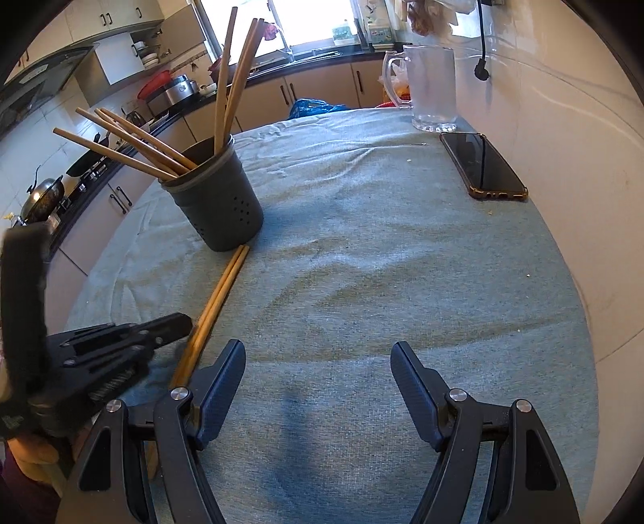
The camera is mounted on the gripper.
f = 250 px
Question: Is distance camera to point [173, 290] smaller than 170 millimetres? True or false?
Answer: false

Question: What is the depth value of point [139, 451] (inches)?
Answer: roughly 2.2 inches

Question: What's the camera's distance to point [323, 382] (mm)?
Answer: roughly 151 millimetres

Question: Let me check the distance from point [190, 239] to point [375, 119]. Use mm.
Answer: roughly 374 millimetres

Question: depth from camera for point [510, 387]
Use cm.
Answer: roughly 11.4 centimetres

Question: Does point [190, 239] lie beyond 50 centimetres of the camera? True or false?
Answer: false

